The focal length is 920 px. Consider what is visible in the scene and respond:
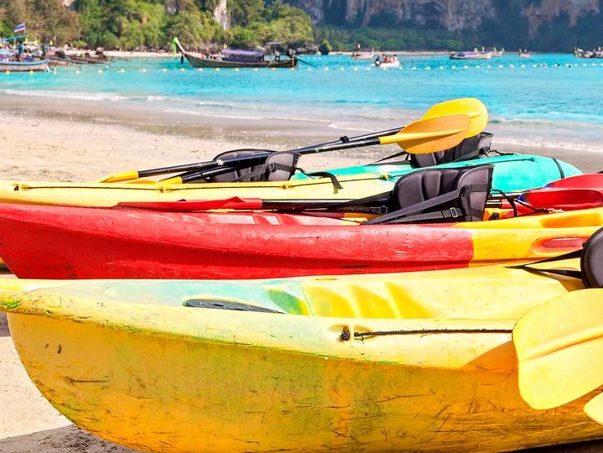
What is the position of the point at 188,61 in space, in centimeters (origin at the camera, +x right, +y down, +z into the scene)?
(-857, -1293, 7414)

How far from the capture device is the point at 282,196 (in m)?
6.18

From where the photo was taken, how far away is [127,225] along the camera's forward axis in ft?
15.6

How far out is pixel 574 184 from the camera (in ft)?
19.1

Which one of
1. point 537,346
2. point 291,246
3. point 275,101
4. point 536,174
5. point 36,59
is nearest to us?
point 537,346

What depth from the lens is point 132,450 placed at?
3.45 meters

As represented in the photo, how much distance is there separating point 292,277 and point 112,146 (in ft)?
32.7

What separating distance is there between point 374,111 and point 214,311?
22348 millimetres

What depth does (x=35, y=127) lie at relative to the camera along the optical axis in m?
17.0

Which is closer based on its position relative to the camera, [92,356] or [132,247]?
[92,356]

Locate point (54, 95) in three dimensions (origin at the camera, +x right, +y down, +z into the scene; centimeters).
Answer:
(-711, -395, 2900)

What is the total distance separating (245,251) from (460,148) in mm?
3198

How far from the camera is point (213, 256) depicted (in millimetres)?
4651

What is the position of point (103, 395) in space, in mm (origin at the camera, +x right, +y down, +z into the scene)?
(-538, 469, 2838)

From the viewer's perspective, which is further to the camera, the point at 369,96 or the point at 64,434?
the point at 369,96

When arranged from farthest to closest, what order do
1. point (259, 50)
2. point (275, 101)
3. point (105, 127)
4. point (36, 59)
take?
point (259, 50) > point (36, 59) > point (275, 101) > point (105, 127)

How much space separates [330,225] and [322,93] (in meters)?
30.3

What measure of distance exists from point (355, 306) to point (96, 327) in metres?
0.92

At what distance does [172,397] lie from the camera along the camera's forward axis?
283cm

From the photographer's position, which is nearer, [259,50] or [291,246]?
[291,246]

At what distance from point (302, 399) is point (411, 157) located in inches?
191

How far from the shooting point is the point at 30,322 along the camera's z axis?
280 cm

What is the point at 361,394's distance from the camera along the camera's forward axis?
283 cm
